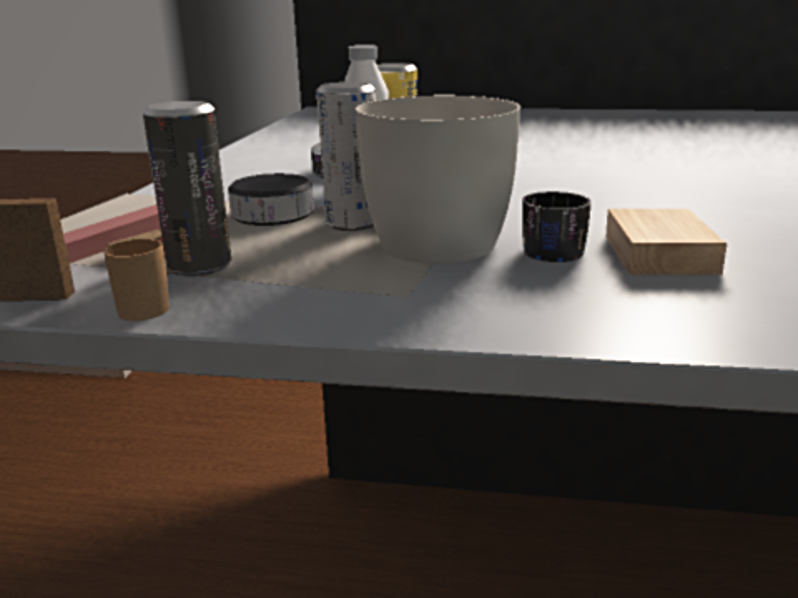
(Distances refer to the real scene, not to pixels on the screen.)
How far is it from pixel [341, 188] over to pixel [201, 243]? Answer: 15 centimeters
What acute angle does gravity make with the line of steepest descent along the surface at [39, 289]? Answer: 0°
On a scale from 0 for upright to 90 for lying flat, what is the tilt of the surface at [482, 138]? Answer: 1°
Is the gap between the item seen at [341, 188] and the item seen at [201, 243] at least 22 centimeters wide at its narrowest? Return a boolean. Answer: False
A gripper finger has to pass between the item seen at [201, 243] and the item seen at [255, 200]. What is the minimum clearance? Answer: 9 centimeters
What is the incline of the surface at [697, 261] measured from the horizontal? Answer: 90°
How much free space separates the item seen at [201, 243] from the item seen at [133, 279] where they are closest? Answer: 5 centimeters
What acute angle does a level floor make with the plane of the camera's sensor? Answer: 67°
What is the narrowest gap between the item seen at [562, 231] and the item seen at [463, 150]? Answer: 1 centimeter
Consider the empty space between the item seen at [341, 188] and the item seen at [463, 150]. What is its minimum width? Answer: 1 centimeter
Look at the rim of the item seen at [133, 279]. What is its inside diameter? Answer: 4 centimeters
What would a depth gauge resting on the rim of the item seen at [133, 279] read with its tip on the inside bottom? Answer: 4 centimeters
